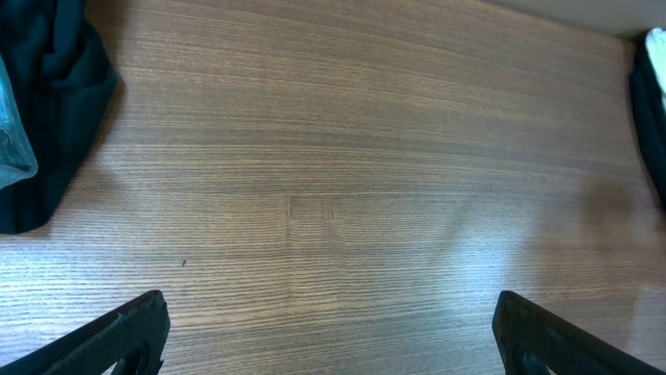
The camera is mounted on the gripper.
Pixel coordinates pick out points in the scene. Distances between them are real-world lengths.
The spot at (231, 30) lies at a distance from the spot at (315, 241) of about 21 cm.
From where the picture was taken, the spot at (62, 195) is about 23 cm away.
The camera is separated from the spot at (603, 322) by 35 cm.
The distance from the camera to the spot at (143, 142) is 26 cm.
